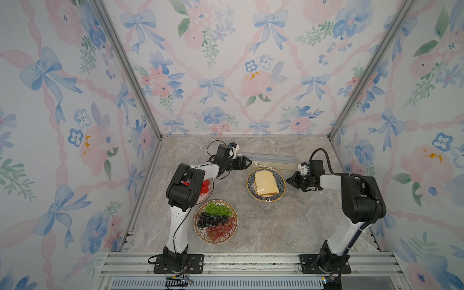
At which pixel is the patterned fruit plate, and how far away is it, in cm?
(202, 232), 82.7 cm
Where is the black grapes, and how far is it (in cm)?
(204, 220), 83.3 cm
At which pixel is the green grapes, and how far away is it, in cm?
(212, 208), 87.4 cm
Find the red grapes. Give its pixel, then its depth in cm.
(214, 231), 80.7 cm
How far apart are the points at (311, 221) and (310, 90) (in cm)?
70.4
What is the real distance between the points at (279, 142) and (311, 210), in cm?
48.2
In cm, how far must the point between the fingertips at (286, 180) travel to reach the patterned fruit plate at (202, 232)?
51.8
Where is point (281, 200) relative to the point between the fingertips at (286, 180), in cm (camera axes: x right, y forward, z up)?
-4.6, -6.9, -9.2
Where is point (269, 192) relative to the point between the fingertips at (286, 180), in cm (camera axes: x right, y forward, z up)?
-11.1, -8.5, -5.0
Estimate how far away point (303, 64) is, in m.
0.908
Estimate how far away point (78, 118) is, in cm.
60.9
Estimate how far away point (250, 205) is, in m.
0.932
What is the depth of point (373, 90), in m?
0.905
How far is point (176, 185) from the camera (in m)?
0.588
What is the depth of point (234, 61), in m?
0.905
